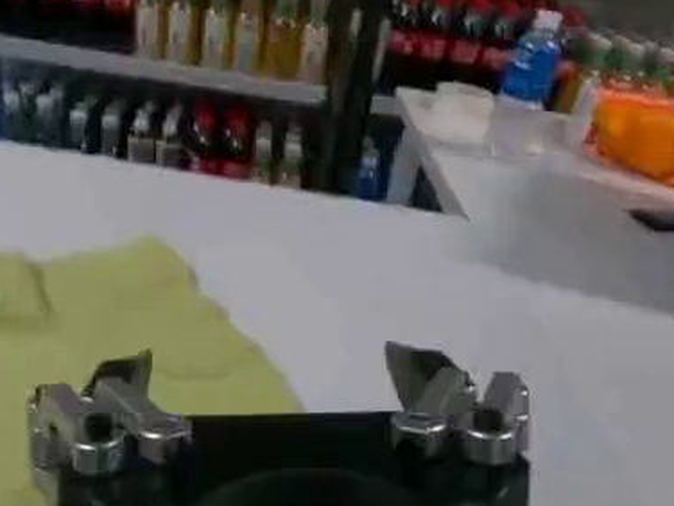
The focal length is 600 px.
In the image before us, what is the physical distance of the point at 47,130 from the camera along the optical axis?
1.28 metres

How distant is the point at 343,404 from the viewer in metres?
0.38

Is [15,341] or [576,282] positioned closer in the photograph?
[15,341]

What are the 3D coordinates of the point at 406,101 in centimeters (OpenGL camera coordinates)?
(12.2, 27.5, -109.6)

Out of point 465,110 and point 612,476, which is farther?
point 465,110

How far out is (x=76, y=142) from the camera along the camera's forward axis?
1307 millimetres

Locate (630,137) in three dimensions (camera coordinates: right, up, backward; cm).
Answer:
(43.4, 17.4, -94.3)

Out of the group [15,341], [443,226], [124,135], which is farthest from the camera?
[124,135]

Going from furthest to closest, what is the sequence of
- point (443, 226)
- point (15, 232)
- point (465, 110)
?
point (465, 110)
point (443, 226)
point (15, 232)

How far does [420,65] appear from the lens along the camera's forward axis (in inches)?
51.59

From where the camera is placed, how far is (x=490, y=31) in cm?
129.8

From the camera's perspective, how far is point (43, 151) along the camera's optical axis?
0.58 meters

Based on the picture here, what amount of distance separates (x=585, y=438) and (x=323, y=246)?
0.833 ft

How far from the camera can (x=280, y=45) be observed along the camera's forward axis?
4.122 feet

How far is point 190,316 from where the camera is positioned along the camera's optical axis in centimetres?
40.6

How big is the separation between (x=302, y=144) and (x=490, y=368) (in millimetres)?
1055

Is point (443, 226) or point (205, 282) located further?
point (443, 226)

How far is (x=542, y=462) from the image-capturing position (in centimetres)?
37.5

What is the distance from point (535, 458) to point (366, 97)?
953mm

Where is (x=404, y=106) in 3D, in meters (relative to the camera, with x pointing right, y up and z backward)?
(0.115, 0.258, -1.065)

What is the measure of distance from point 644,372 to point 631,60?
1076 millimetres

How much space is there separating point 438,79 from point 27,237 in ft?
3.49

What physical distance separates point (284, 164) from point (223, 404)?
3.474 feet
